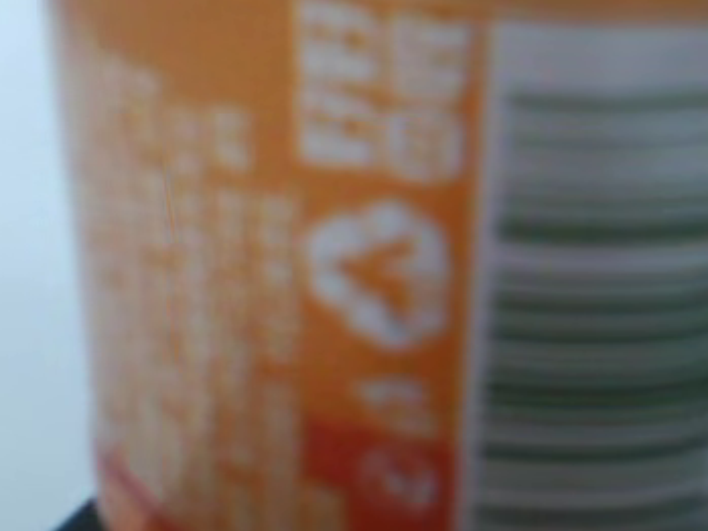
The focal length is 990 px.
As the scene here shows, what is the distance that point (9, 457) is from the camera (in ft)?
0.775

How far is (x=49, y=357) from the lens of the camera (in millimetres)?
264

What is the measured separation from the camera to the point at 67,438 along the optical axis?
24.2cm

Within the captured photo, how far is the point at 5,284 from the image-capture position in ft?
0.951
